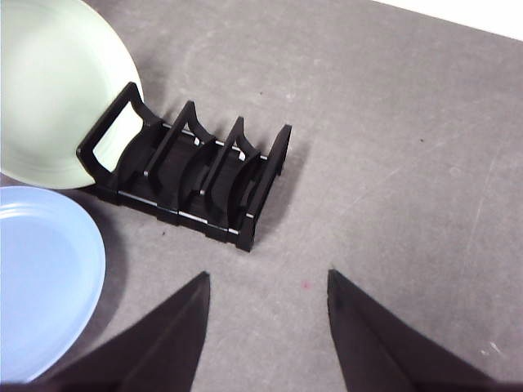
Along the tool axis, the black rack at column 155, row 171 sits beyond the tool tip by 24 centimetres.
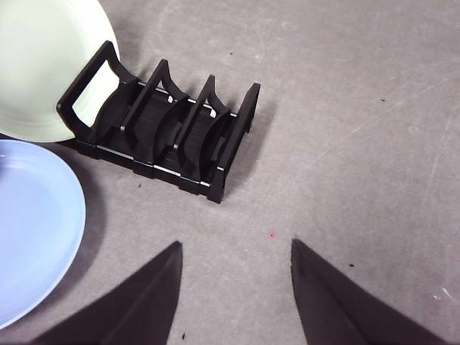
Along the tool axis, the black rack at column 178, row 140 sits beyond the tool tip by 22 centimetres.
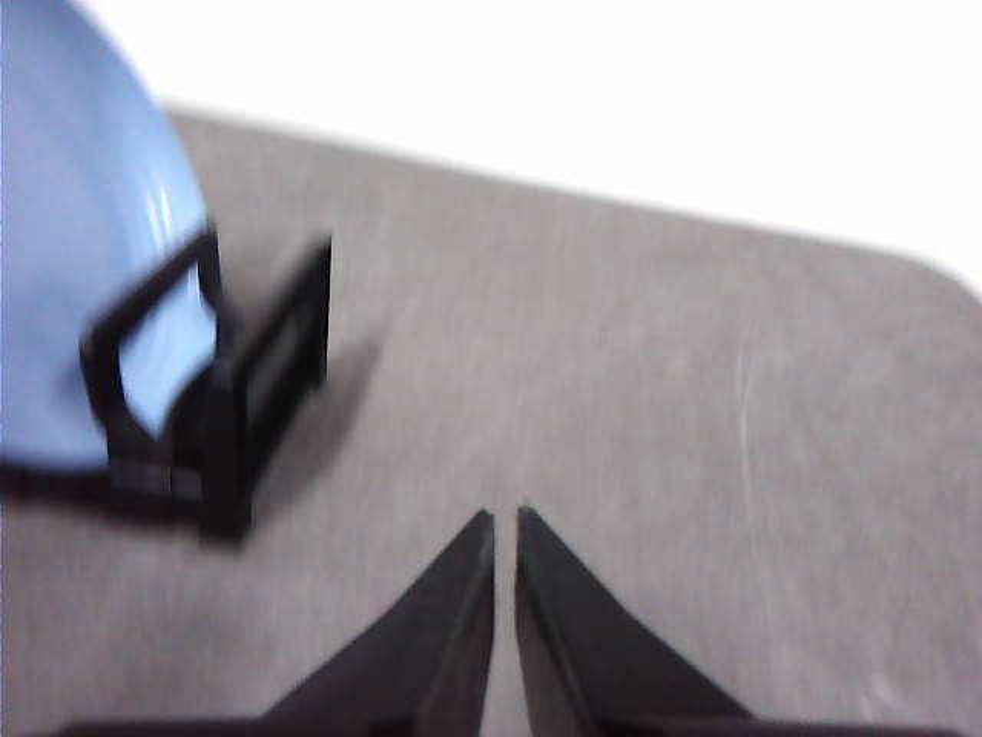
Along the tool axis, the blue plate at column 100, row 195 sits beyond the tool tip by 23 centimetres.
